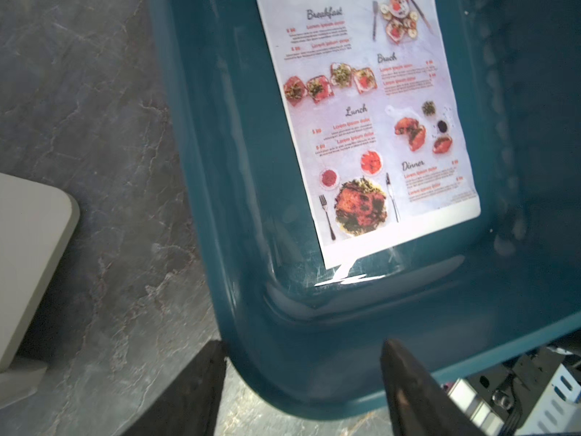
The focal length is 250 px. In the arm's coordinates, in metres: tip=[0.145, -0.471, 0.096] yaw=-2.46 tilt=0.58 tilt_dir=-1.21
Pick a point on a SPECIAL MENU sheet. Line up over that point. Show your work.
SPECIAL MENU sheet: pixel (359, 53)
Spot straight below the gripper: (275, 300)
Gap right in the image ≈ 0.055 m
Gap up in the image ≈ 0.161 m
Image right, in the arm's axes = (cos(yaw), sin(yaw)) = (cos(-2.46), sin(-2.46)) = (-0.777, -0.630)
Image up, in the arm's axes = (-sin(yaw), cos(yaw)) = (0.630, -0.777)
Move = gap right · image right + gap up · image up = 0.055 · (-0.777, -0.630) + 0.161 · (0.630, -0.777) = (0.059, -0.160) m
Target = tip + move = (0.145, -0.471) + (0.059, -0.160) = (0.204, -0.631) m
Distance to move = √(0.059² + (-0.160)²) = 0.171 m
Lined up already (within 0.02 m)? 0.171 ≥ 0.02, so no
